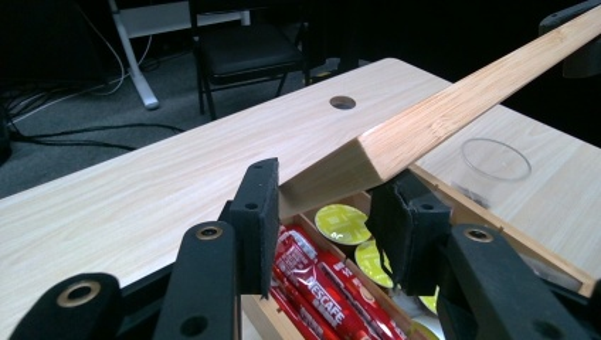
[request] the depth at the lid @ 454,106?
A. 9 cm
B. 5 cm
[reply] A
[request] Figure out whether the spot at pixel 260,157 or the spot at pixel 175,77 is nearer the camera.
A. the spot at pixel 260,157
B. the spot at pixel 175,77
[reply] A
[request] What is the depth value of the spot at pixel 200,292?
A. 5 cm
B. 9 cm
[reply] A
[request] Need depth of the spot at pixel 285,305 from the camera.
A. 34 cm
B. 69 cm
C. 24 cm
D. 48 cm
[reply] C
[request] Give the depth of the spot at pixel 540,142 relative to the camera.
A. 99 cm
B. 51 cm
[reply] B
